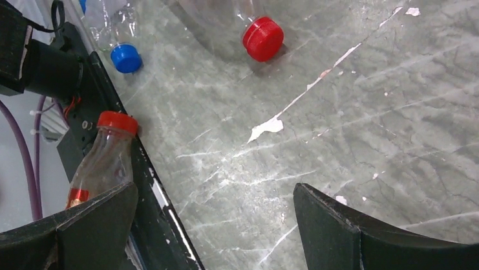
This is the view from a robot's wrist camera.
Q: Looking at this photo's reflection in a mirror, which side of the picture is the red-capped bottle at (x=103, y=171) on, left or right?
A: Right
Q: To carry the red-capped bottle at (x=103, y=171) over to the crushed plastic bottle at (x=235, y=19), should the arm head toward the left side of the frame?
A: No
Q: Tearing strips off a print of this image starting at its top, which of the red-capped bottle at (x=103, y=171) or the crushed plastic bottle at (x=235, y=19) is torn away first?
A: The crushed plastic bottle
